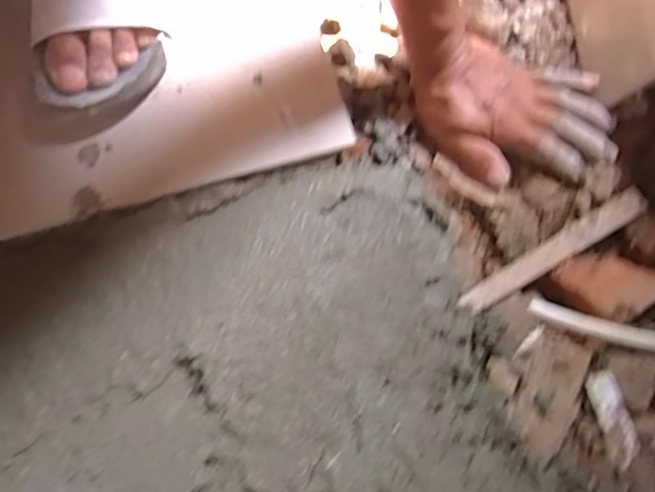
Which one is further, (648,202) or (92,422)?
(648,202)

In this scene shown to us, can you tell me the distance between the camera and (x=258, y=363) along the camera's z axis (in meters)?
0.37

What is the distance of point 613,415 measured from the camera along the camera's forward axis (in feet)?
1.20

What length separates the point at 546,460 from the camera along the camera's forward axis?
353mm

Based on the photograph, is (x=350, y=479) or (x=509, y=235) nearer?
(x=350, y=479)

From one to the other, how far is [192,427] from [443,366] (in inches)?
6.81

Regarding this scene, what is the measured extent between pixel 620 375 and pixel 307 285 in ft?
0.74

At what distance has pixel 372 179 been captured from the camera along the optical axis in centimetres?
40.7

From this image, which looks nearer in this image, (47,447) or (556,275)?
(47,447)

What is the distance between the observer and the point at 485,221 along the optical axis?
42.1 cm

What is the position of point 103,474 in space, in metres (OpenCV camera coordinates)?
(-0.144, 0.146, 0.347)

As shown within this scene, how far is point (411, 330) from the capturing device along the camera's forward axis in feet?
1.22

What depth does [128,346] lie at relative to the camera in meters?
0.37

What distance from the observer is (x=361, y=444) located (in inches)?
13.67

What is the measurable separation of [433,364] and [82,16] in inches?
13.88

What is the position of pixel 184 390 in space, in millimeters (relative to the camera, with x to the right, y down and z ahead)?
(-98, 99, 371)

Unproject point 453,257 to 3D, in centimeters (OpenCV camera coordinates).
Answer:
(9.3, 0.9, 40.2)

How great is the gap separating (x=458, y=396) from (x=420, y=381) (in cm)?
2.8

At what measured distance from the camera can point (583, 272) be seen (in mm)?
396

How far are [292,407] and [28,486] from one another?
17.6 centimetres

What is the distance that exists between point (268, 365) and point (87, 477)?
0.440 feet
